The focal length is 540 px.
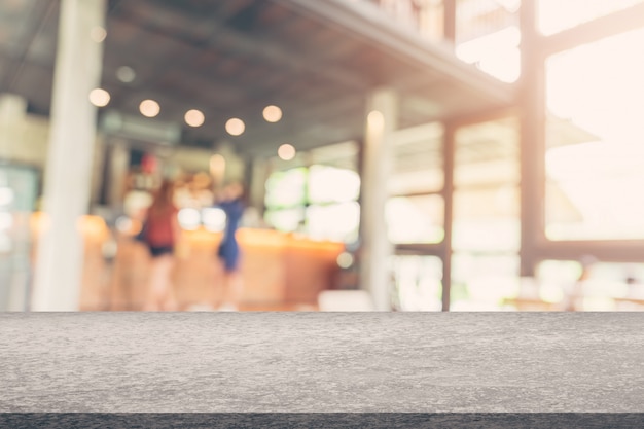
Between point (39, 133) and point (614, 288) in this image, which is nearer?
point (614, 288)

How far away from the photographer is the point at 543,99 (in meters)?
7.12

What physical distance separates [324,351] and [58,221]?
4320 mm

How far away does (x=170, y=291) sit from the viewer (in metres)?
6.28

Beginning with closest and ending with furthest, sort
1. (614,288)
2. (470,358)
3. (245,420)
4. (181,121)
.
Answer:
1. (245,420)
2. (470,358)
3. (614,288)
4. (181,121)

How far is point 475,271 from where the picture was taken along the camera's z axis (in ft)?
24.9

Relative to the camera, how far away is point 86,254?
6.24m

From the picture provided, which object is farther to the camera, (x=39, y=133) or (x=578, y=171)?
(x=39, y=133)

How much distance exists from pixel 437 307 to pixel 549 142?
276 centimetres

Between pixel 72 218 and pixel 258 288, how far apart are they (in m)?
3.49

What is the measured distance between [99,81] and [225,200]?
10.5 feet

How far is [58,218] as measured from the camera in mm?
4703

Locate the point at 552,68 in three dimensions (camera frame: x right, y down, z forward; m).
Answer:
(3.03, -1.91, 7.07)

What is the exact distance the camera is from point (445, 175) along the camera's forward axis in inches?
316

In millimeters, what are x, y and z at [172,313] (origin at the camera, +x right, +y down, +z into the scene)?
(-403, 266, 1453)

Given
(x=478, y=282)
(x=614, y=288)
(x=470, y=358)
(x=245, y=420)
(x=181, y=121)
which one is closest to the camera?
(x=245, y=420)

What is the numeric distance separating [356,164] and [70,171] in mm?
5903

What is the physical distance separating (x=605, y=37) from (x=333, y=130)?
4.41m

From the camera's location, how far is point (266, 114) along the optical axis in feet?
28.8

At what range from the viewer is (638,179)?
614 cm

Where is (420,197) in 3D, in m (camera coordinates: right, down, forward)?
(1.55, -0.28, 8.48)

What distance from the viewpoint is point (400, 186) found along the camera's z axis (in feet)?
30.4

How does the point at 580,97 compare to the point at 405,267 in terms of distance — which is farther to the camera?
the point at 405,267
